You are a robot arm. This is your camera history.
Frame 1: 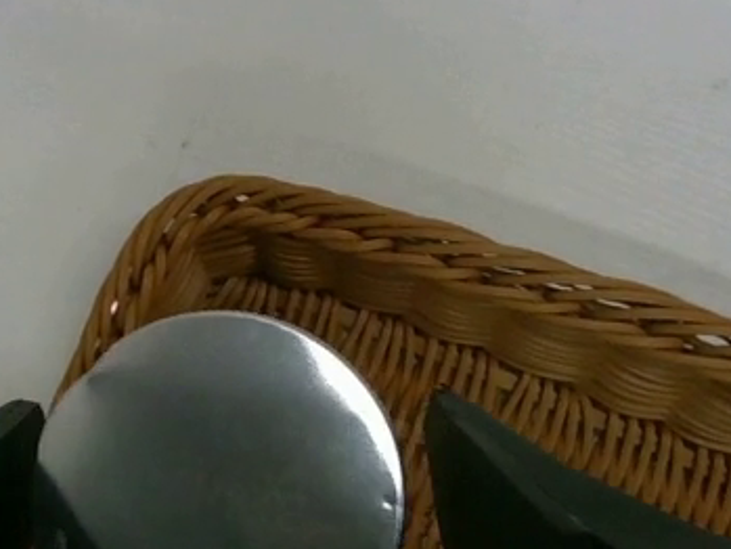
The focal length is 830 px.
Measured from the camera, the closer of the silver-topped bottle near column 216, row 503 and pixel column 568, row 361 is the silver-topped bottle near column 216, row 503.
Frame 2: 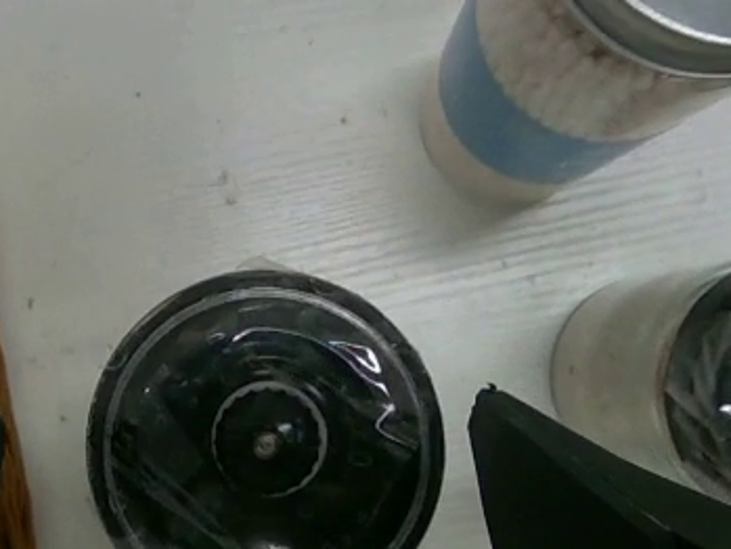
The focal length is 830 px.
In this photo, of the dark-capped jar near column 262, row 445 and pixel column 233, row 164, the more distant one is pixel column 233, row 164.
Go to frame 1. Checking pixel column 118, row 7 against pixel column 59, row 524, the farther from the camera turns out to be pixel column 118, row 7.
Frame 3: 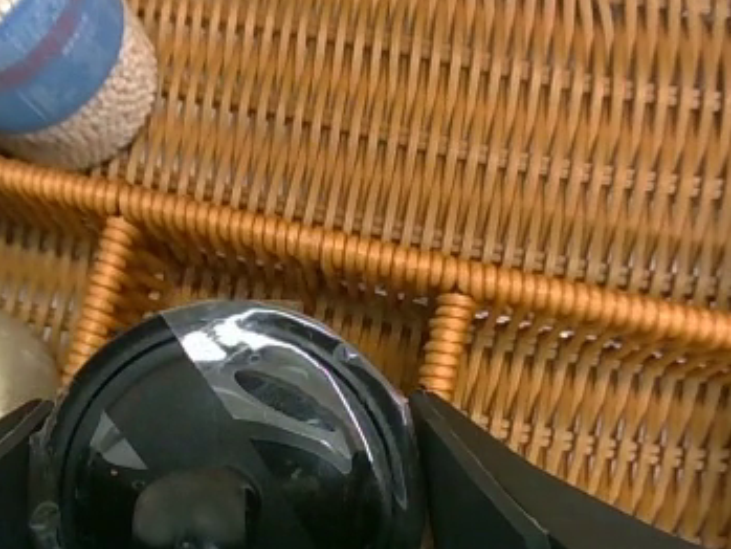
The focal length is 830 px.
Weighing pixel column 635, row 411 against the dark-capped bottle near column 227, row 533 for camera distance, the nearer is the dark-capped bottle near column 227, row 533.
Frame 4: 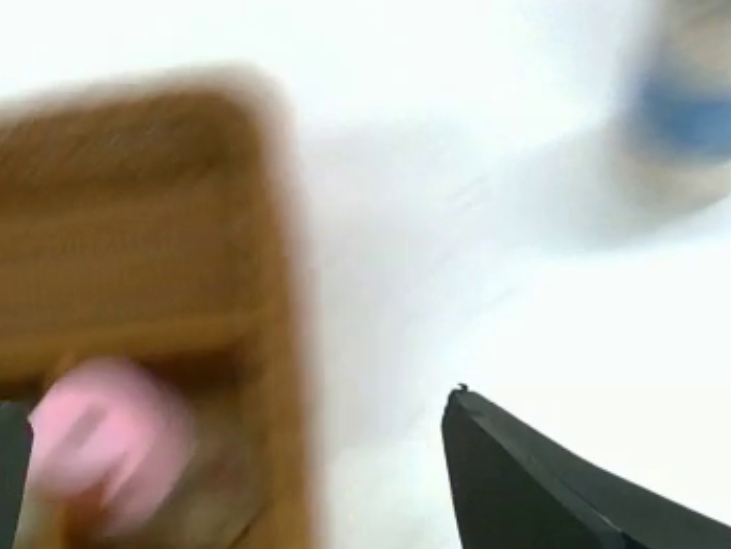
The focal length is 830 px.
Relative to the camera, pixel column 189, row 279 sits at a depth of 40.3 cm.
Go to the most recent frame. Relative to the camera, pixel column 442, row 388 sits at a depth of 37.2 cm.
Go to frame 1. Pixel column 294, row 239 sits 23.6 cm from the camera.
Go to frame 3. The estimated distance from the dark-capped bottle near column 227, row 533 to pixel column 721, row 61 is 20.8 cm.
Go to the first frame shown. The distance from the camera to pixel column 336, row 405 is 12.5 cm.
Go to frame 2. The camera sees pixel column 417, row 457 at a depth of 14.1 cm.
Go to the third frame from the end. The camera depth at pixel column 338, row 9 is 28.2 cm.
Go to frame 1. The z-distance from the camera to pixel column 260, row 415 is 12.4 cm.
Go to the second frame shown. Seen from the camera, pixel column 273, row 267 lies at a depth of 27.3 cm.
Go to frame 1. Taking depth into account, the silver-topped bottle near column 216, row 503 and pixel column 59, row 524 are 2.4 cm apart.
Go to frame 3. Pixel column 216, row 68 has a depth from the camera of 25.8 cm.
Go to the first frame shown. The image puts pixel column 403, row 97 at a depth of 31.0 cm.
